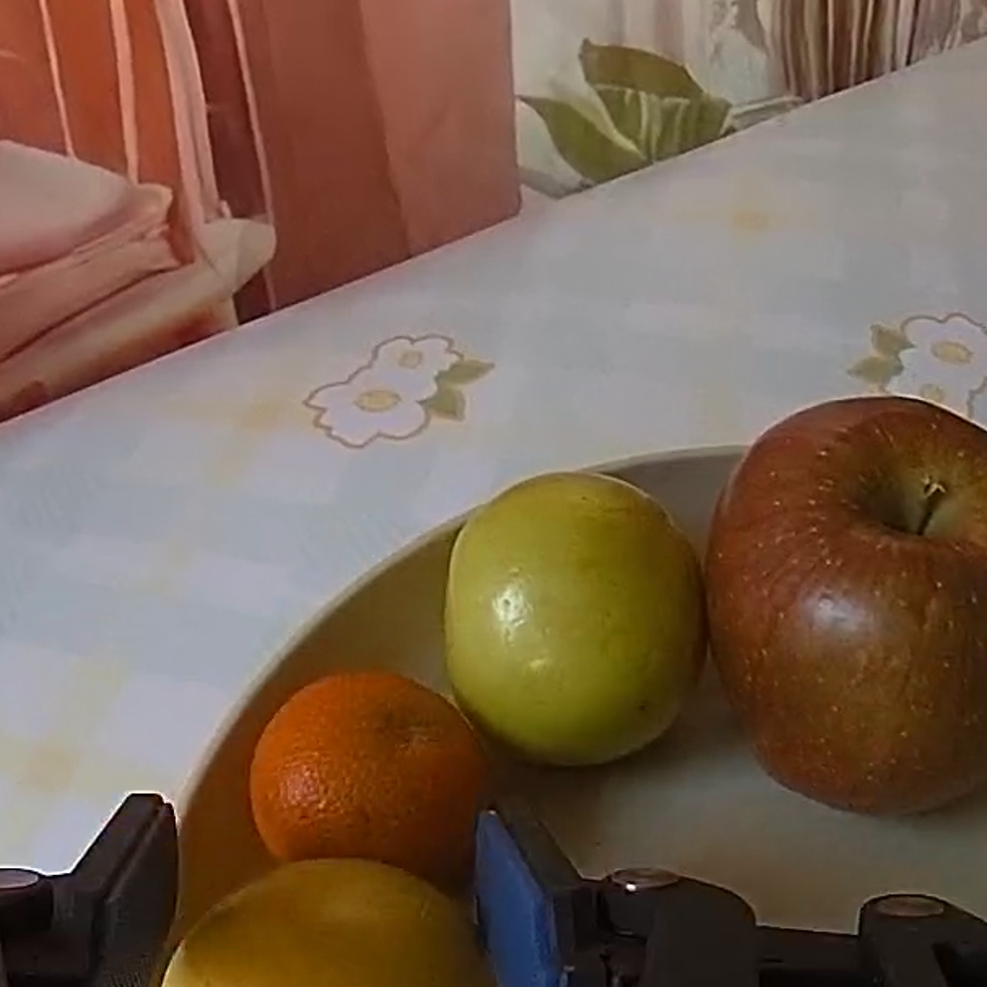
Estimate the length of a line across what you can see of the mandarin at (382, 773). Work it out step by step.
Physical size ≈ 3.6 cm
Opposite edges: (252, 752), (485, 791)
Size in the image = √((485 − 252)² + (791 − 752)²) = 236 px
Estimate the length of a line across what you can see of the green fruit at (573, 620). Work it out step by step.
Physical size ≈ 4.8 cm
Opposite edges: (573, 472), (573, 766)
Size in the image = 766 − 472 = 294 px
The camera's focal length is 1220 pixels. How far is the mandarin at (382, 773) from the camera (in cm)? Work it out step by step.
Depth = focal length × physical size ÷ size in the image = 1220 × 3.6 ÷ 236 = 18.6 cm
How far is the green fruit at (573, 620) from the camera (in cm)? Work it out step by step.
Depth = focal length × physical size ÷ size in the image = 1220 × 4.8 ÷ 294 = 19.9 cm
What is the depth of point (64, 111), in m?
0.368
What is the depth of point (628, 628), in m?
0.182
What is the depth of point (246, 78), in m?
0.393
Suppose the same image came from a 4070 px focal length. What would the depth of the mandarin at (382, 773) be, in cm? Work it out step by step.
Depth = focal length × physical size ÷ size in the image = 4070 × 3.6 ÷ 236 = 62.1 cm
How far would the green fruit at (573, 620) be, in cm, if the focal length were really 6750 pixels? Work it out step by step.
Depth = focal length × physical size ÷ size in the image = 6750 × 4.8 ÷ 294 = 110.2 cm
